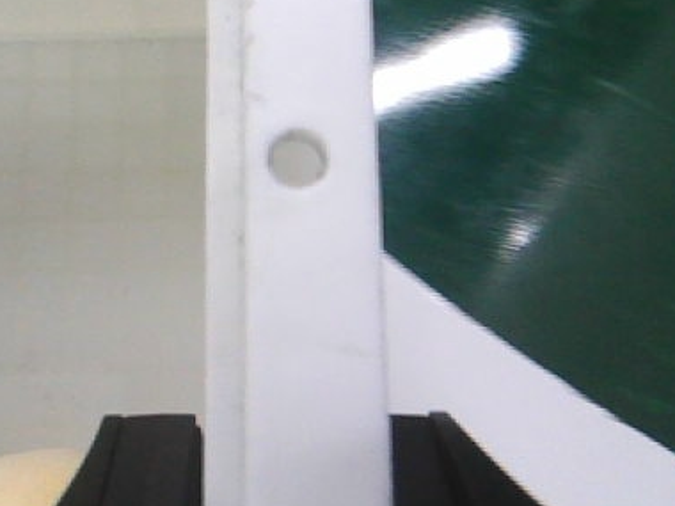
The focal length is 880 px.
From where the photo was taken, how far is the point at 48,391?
306 millimetres

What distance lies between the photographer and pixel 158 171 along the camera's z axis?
330mm

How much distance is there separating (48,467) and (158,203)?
114mm

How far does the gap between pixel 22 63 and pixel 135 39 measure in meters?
0.05

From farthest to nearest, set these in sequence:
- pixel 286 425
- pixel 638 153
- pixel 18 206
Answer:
1. pixel 638 153
2. pixel 18 206
3. pixel 286 425

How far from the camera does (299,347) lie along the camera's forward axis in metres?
0.09

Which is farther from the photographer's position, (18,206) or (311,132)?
(18,206)

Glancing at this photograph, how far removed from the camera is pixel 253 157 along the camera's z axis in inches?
3.95

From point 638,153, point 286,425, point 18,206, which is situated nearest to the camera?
point 286,425

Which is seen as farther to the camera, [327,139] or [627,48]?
[627,48]

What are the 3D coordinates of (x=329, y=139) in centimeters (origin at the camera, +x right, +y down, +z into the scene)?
(-0.1, -1.3, 10.1)

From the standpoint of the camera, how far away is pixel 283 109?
101 millimetres

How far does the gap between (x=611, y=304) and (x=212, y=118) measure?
330 mm

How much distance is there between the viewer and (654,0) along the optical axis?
1.546 feet

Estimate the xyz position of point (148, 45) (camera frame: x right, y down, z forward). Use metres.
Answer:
(-0.074, -0.081, 0.339)

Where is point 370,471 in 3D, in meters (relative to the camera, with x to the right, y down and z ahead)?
(0.003, 0.023, 0.092)

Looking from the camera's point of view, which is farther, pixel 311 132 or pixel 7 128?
pixel 7 128

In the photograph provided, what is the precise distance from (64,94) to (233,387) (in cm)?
27.0

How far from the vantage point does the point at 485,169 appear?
429 mm

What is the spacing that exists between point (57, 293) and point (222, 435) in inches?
9.55

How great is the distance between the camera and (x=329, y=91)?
103 mm

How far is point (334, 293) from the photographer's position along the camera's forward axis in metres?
0.10
